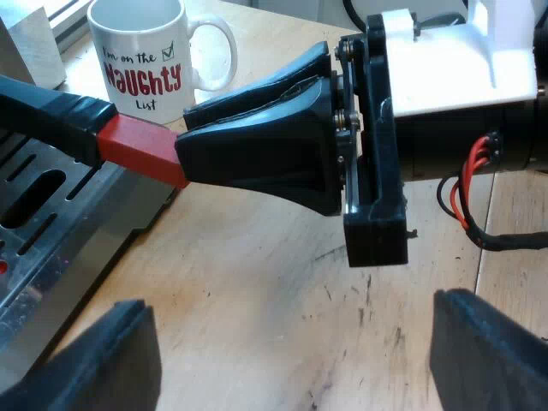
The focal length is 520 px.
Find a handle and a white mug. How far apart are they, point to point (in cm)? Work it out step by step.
Handle: pixel (200, 83), depth ≈ 49.9 cm
White mug: pixel (141, 36), depth ≈ 41.8 cm
Offset in the image plane ≈ 3.8 cm
Depth offset = 49.9 - 41.8 = 8.1 cm
Straight-line distance = √(offset in the image plane² + depth offset²) = √(3.8² + 8.1²) = 8.9 cm
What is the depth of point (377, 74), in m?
0.193
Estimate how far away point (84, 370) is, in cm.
8.5
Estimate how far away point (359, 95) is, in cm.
20.6
